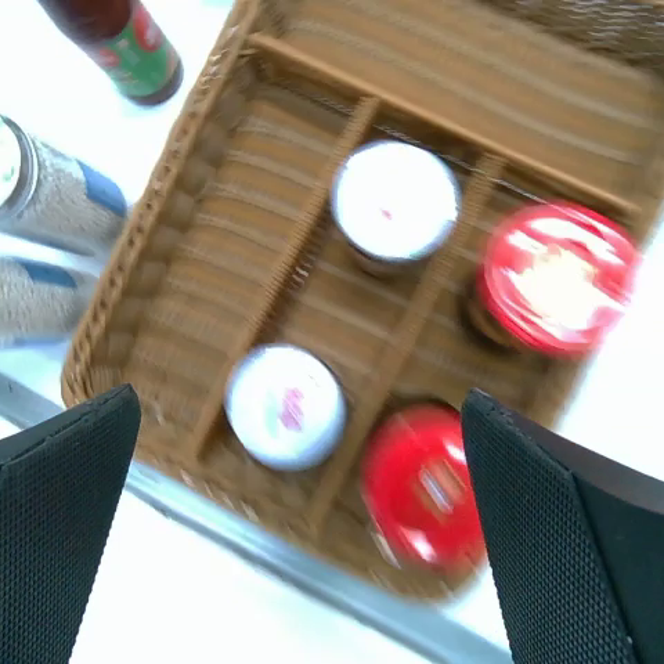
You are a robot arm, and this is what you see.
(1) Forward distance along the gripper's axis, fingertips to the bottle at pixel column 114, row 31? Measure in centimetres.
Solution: 26.4 centimetres
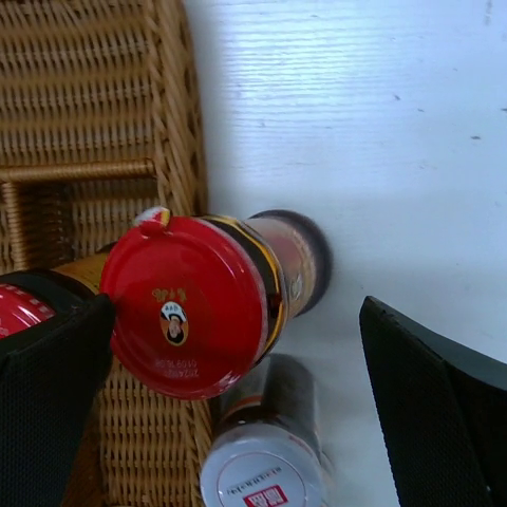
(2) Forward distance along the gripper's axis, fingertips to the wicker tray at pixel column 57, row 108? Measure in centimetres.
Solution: 16.1 centimetres
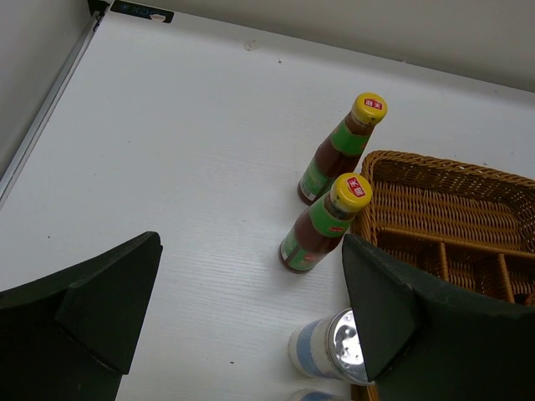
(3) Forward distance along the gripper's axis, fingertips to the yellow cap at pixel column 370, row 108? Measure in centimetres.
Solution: 19.3 centimetres
